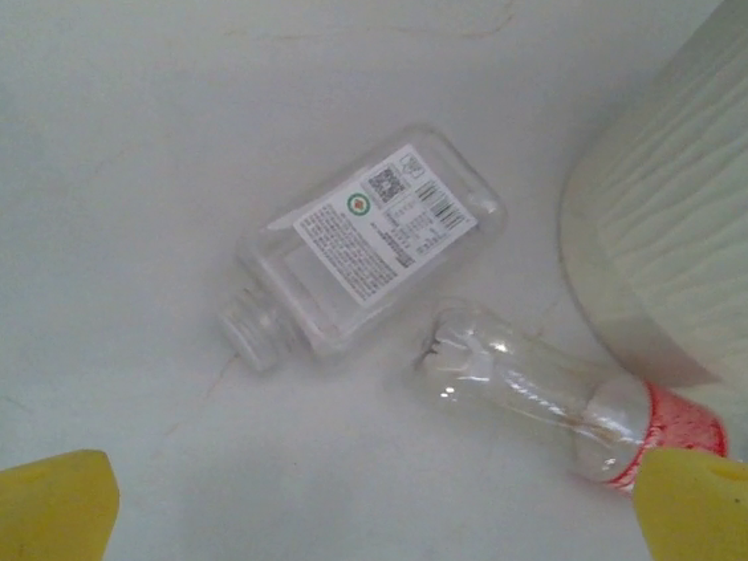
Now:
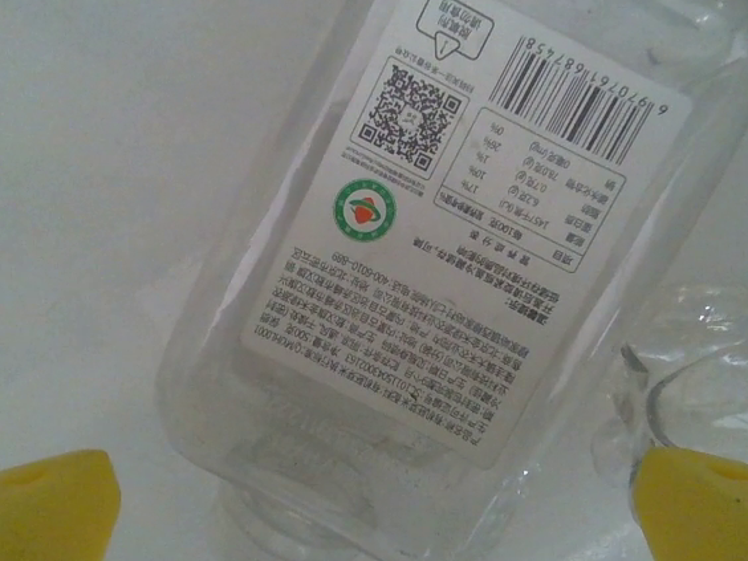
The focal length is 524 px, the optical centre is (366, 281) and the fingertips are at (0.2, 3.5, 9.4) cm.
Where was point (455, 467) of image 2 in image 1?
[352, 307]
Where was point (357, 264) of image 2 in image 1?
[348, 220]
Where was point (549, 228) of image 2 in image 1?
[419, 239]
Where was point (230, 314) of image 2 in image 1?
[294, 214]
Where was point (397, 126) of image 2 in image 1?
[381, 184]
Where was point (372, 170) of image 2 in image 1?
[367, 193]
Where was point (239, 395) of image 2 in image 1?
[280, 244]
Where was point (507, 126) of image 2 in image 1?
[417, 202]
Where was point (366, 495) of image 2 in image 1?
[311, 304]
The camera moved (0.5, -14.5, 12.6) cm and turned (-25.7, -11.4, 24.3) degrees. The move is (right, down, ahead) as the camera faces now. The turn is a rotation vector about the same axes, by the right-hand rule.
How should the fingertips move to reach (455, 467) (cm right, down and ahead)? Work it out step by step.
Match in image 1: (352, 307)
Lens distortion: small
With the camera's turn undone = (352, 307) rotated by (25.7, 11.4, -24.3) degrees = (419, 46)
Shift in y = 46 − 467 = -421 px
Pixels from centre = 46 − 281 = -235 px
Depth = (focal length × move down − pixels from centre × move ahead) / shift = (524 × (-14.5) − (-235) × 12.6) / (-421) = (-7598 − (-2961)) / (-421) = -4637 / (-421) = 11.0 cm
Right of the camera = (x − centre x) × depth / focal length = (455 − 366) × 11.0 / 524 = 1.9 cm
Down from the camera = (y − centre y) × depth / focal length = (467 − 281) × 11.0 / 524 = 3.9 cm
Offset = (right, down, depth) − fingertips = (1.9, 3.9, 11.0) − (0.2, 3.5, 9.4) = (1.7, 0.4, 1.6) cm
Would closing now pinch that exact spot? maybe
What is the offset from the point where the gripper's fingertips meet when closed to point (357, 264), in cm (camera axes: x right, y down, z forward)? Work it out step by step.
Match in image 1: (348, 220)
Lens distortion: small
With the camera's turn undone = (348, 220) rotated by (25.7, 11.4, -24.3) degrees = (373, -53)
Shift in y = -53 − 264 = -317 px
Pixels from centre = -53 − 281 = -334 px
Depth = (focal length × move down − pixels from centre × move ahead) / shift = (524 × (-14.5) − (-334) × 12.6) / (-317) = (-7598 − (-4208.4)) / (-317) = -3389.6 / (-317) = 10.7 cm
Right of the camera = (x − centre x) × depth / focal length = (357 − 366) × 10.7 / 524 = -0.2 cm
Down from the camera = (y − centre y) × depth / focal length = (264 − 281) × 10.7 / 524 = -0.3 cm
Offset = (right, down, depth) − fingertips = (-0.2, -0.3, 10.7) − (0.2, 3.5, 9.4) = (-0.4, -3.8, 1.3) cm
Would closing now pinch that exact spot? no
